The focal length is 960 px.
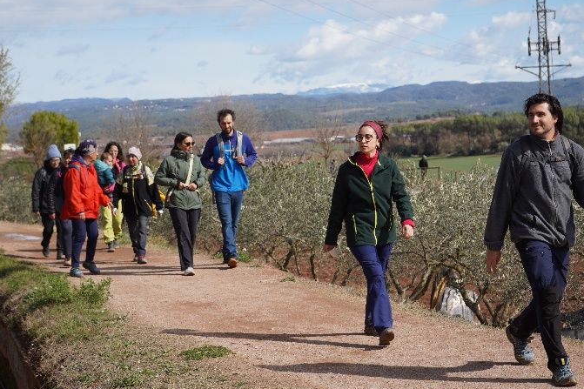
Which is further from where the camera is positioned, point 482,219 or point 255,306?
point 482,219

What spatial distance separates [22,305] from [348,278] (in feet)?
32.2

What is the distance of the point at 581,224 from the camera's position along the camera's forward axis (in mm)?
15116

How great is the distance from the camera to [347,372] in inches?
302

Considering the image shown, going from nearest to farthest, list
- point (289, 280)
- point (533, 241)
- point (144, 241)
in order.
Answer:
point (533, 241), point (289, 280), point (144, 241)

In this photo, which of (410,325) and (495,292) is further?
(495,292)

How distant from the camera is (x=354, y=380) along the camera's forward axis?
24.3 feet

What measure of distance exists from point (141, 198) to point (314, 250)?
15.0ft

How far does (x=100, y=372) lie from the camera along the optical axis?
8198 mm

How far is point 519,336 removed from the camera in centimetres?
746

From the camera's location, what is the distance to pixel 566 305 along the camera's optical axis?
21395 mm

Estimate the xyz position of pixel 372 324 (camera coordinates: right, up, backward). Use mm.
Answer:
(743, -1191, -8812)

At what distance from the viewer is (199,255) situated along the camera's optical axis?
1602 centimetres

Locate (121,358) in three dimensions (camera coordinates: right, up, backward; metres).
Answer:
(-1.51, -1.45, -8.49)

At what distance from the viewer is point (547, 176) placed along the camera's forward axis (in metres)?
6.87

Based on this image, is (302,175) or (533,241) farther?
(302,175)

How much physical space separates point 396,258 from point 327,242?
832cm

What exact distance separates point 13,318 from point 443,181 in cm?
979

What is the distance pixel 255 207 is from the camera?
19.0m

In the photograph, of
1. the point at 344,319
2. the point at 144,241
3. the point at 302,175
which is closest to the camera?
the point at 344,319

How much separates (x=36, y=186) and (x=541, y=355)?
34.6ft

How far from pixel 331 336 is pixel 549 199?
119 inches

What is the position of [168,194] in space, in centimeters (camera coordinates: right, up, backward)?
(-167, 0, -1294)
